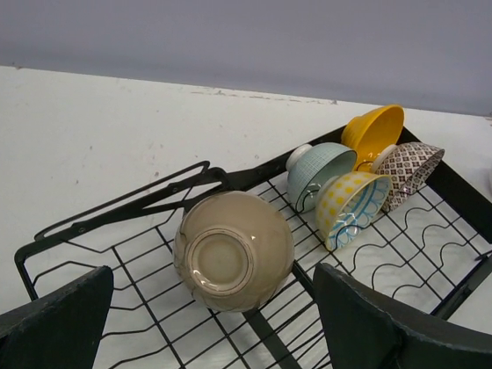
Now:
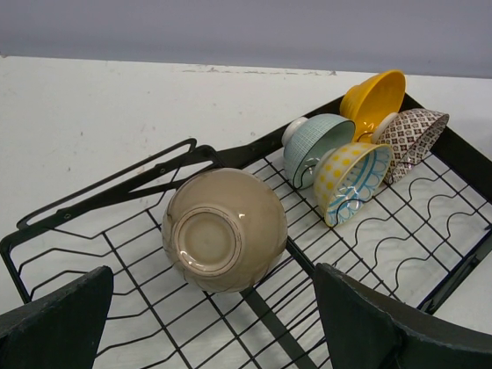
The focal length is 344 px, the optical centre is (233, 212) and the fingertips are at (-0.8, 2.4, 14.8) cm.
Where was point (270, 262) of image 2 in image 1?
[277, 284]
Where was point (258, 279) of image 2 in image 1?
[264, 301]
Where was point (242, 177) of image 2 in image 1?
[253, 201]
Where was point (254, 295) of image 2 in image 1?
[258, 317]
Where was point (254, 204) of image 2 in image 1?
[264, 227]
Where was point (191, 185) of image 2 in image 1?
[205, 206]
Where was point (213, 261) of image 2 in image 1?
[225, 281]
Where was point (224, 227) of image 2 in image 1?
[238, 249]
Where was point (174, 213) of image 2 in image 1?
[188, 232]
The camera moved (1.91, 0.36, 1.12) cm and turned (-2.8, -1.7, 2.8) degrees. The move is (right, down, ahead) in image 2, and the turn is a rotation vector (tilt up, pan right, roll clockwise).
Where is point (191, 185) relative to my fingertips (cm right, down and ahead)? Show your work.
Match in image 1: (205, 206)
Lens distortion: small
With the camera's turn undone = (205, 206) rotated by (2.8, 1.7, -2.8) degrees = (215, 190)
Parallax in x = 215 - 191 = 24 px
Pixels from centre = 215 - 233 = -18 px
Depth = (focal length × move right - pixels from centre × move ahead) / parallax = (344 × 1.91 - (-18) × 1.12) / 24 = (657.04 - (-20.16)) / 24 = 677.2 / 24 = 28.2 cm
Right of the camera = (x - centre x) × depth / focal length = (191 - 233) × 28.2 / 344 = -3.4 cm
Down from the camera = (y - centre y) × depth / focal length = (185 - 212) × 28.2 / 344 = -2.2 cm
From the fingertips = (right, down, depth) - fingertips = (-3.4, -2.2, 28.2) - (-0.8, 2.4, 14.8) = (-2.6, -4.6, 13.4) cm
If I closed now, would that point be between the fingertips? no
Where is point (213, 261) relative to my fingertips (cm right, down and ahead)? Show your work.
Match in image 1: (225, 281)
Lens distortion: small
With the camera's turn undone = (225, 281) rotated by (2.8, 1.7, -2.8) degrees = (238, 264)
Parallax in x = 238 - 213 = 25 px
Pixels from centre = 238 - 233 = 5 px
Depth = (focal length × move right - pixels from centre × move ahead) / parallax = (344 × 1.91 - 5 × 1.12) / 25 = (657.04 - 5.6) / 25 = 651.44 / 25 = 26.1 cm
Right of the camera = (x - centre x) × depth / focal length = (213 - 233) × 26.1 / 344 = -1.5 cm
Down from the camera = (y - centre y) × depth / focal length = (261 - 212) × 26.1 / 344 = 3.7 cm
From the fingertips = (right, down, depth) - fingertips = (-1.5, 3.7, 26.1) - (-0.8, 2.4, 14.8) = (-0.7, 1.3, 11.3) cm
If I closed now, would that point be between the fingertips? no
